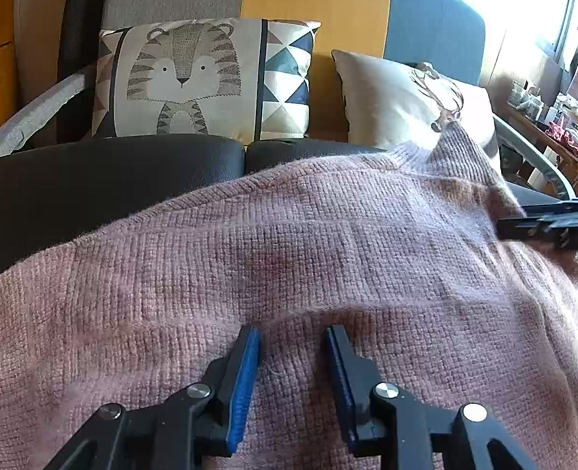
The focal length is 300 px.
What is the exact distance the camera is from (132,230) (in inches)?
5.81

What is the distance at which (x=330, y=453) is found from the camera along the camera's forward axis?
83 mm

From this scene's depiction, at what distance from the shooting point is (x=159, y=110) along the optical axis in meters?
0.532

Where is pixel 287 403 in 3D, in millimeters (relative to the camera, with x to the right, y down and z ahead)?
(-1, 63, 98)

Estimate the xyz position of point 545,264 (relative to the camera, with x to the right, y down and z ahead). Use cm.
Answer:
(19.3, 1.9, 15.9)

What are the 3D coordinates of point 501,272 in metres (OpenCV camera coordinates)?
(0.136, 0.022, 0.152)

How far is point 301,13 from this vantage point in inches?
22.20

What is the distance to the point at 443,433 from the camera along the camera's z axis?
0.059 metres

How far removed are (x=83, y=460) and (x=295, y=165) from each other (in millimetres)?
189

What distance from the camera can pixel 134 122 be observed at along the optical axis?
53.5cm

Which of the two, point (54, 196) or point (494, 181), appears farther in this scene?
point (494, 181)

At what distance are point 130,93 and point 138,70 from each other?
0.173ft

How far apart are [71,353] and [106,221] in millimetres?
95

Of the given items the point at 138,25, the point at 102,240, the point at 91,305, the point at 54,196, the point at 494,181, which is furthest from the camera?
the point at 138,25

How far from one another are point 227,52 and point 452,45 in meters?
0.645

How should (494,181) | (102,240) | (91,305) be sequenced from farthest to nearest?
(494,181)
(102,240)
(91,305)

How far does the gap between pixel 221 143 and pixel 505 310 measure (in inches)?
9.84

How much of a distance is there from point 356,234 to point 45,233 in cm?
20.4

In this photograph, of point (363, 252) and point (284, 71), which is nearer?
point (363, 252)

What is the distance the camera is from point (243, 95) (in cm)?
55.0

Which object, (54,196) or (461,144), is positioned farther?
(461,144)

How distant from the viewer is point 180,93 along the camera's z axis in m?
0.527

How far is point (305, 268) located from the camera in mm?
137
